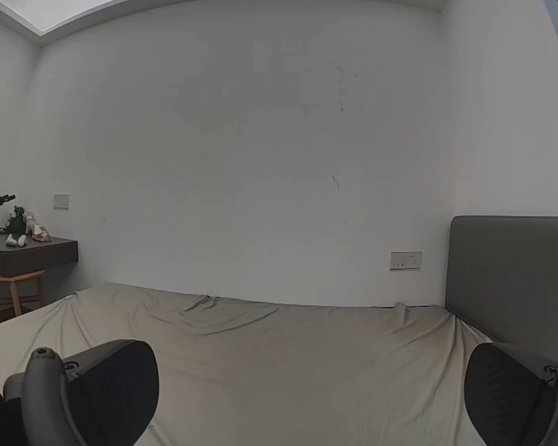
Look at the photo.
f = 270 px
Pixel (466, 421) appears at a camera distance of 0.44 m.
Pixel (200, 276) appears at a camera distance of 1.46 m.
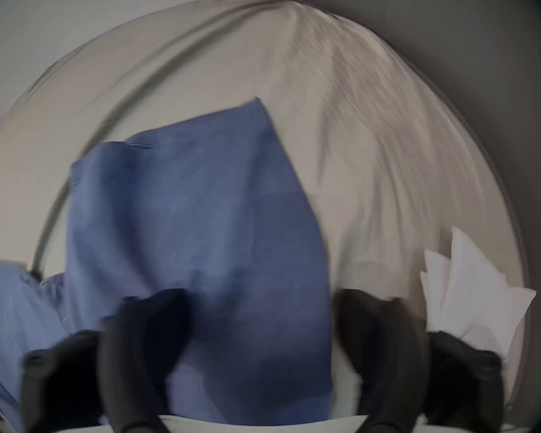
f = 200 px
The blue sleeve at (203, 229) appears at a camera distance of 0.10 m.
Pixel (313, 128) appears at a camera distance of 0.13 m.
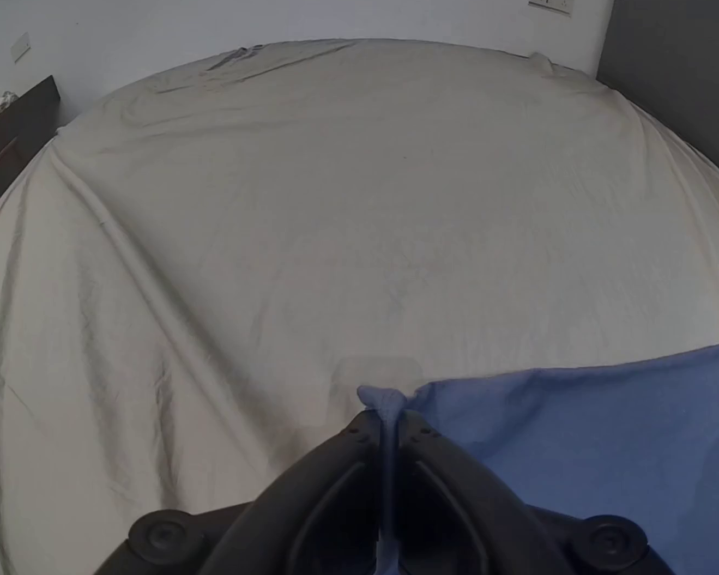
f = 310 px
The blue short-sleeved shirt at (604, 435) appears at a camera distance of 0.13 m.
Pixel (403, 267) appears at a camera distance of 0.22 m.
